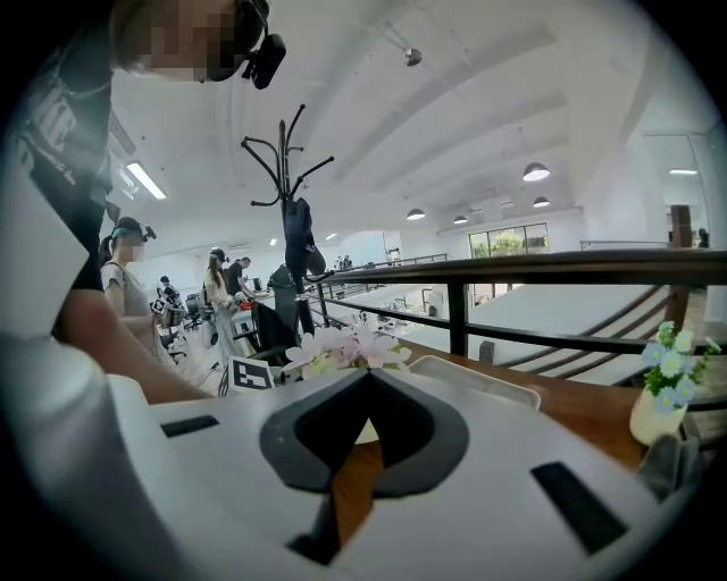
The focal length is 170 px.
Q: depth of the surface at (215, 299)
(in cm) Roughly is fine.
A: 184 centimetres.
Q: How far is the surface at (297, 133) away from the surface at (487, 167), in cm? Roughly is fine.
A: 450 centimetres.
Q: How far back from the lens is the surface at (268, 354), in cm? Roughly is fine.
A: 95 centimetres.
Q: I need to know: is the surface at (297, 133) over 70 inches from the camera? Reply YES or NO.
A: YES.
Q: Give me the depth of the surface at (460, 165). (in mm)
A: 3549 millimetres.
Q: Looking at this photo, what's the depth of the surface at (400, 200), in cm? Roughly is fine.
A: 513 centimetres.
